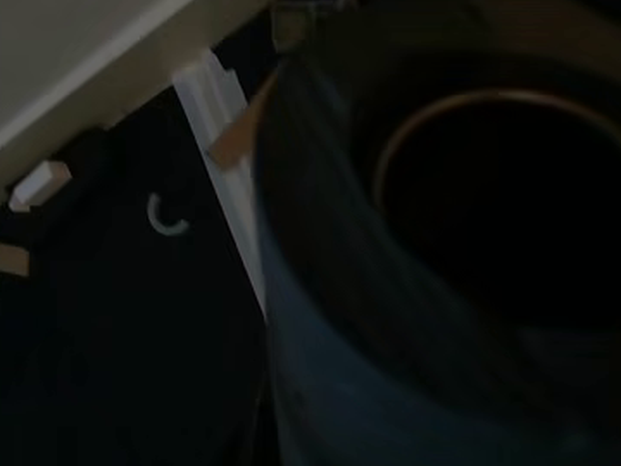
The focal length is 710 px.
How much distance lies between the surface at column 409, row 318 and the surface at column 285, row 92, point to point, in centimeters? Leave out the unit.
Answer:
2.3
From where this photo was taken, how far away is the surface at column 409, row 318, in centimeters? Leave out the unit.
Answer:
5.2
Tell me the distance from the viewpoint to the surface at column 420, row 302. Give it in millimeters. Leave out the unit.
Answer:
52
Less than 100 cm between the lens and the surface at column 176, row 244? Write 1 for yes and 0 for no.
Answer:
1
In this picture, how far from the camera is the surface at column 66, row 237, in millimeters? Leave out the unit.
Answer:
686
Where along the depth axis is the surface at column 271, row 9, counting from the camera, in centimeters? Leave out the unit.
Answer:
59.1
